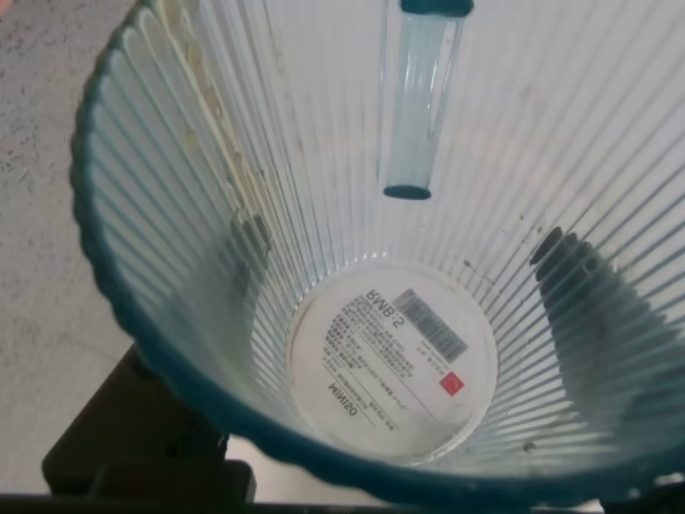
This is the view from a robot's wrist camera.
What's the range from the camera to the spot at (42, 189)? It's roughly 291 millimetres from the lens.
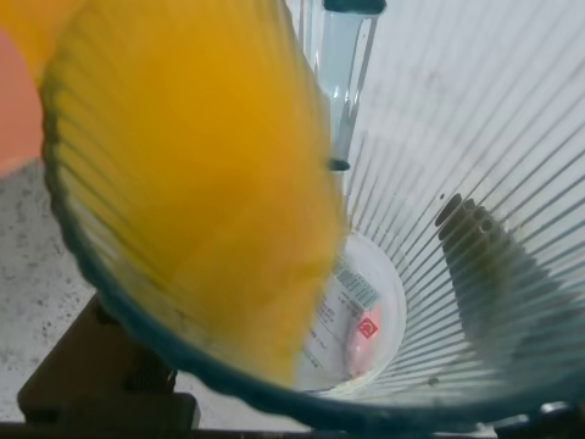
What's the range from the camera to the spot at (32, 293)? It's roughly 186 millimetres from the lens.
